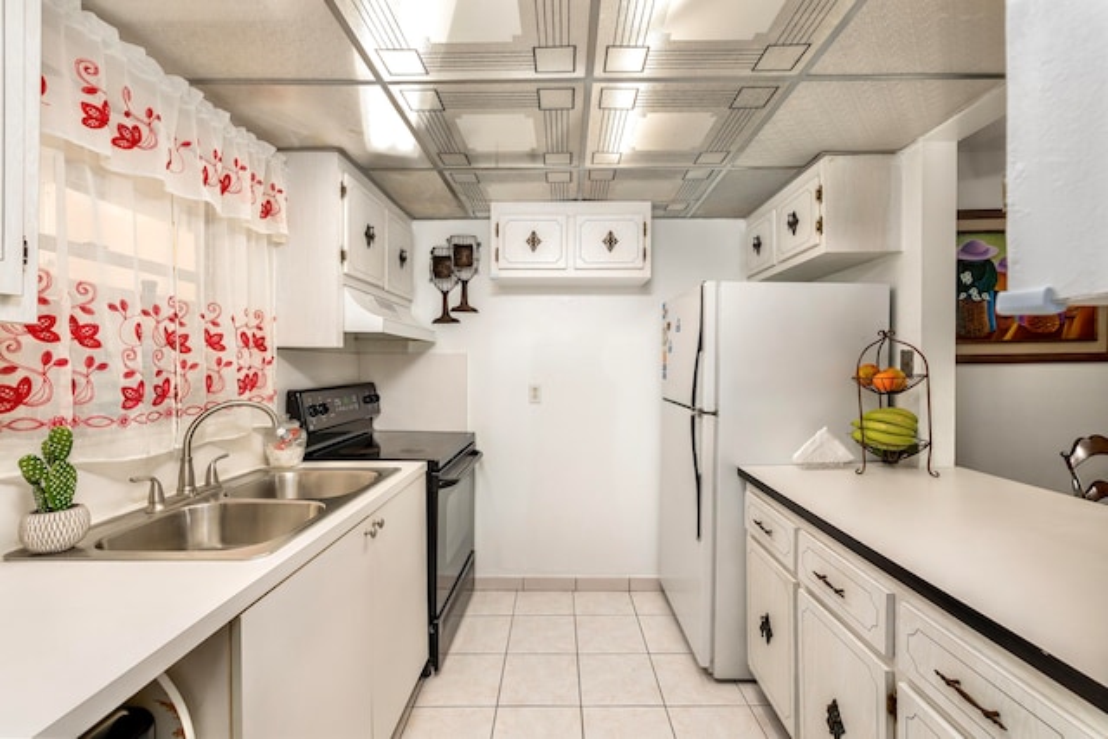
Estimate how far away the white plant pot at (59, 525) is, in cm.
115.2
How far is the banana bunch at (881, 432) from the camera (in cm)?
199.8
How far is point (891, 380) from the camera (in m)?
1.990
